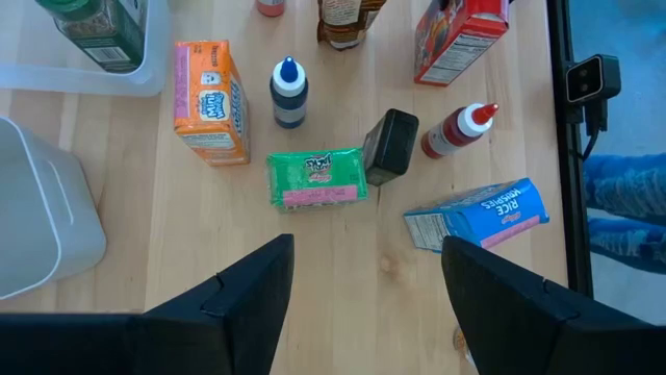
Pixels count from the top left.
[request] Reading the objects left to right like words in a sentence, does the red-capped bottle at pixel column 461, row 129 come after or before the green packet at pixel column 315, row 177?
[reply] after
[request] Which side edge of the image is the green packet at pixel column 315, row 177 not nearer to than the red-capped bottle at pixel column 461, row 129, right or left?
[reply] right
[request] Pushed sideways the long way to the frame's border, which border does the white bin at pixel column 35, row 211 hit, left or right?
[reply] right
